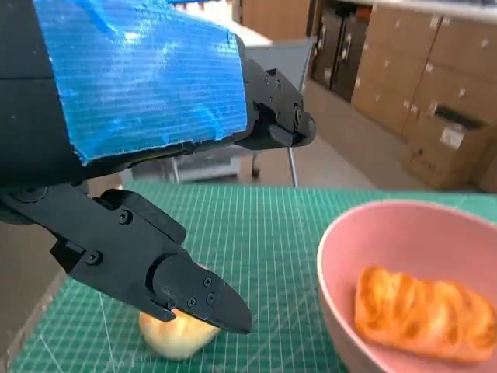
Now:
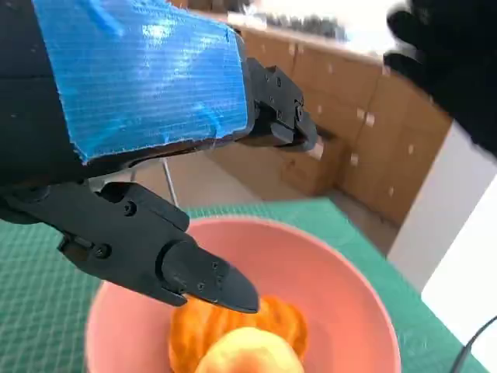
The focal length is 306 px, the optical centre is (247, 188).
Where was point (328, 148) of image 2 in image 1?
[470, 137]
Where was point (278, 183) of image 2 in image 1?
[400, 172]
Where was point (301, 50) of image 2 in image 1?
[447, 22]
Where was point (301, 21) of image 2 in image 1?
out of view
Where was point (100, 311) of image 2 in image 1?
[320, 261]
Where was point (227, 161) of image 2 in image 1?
[345, 145]
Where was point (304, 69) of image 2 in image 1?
[447, 45]
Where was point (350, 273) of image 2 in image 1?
out of view
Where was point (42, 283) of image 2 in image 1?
[231, 235]
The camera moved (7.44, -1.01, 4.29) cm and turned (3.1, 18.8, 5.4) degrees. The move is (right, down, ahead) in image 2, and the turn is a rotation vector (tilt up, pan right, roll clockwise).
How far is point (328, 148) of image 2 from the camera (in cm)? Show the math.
In image 1: (470, 137)
Lens distortion: small
With the camera's turn undone = (470, 137) rotated by (-3.1, -18.8, -5.4) degrees = (337, 147)
Disparity in x = 337 - 328 = 9 px, too small to triangulate
Depth ~ 173.3 cm
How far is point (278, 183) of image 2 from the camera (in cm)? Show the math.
In image 1: (400, 172)
Lens distortion: small
With the camera's turn undone = (400, 172) rotated by (-3.1, -18.8, -5.4) degrees = (287, 181)
Disparity in x = 287 - 278 = 9 px, too small to triangulate
Depth ~ 196.4 cm
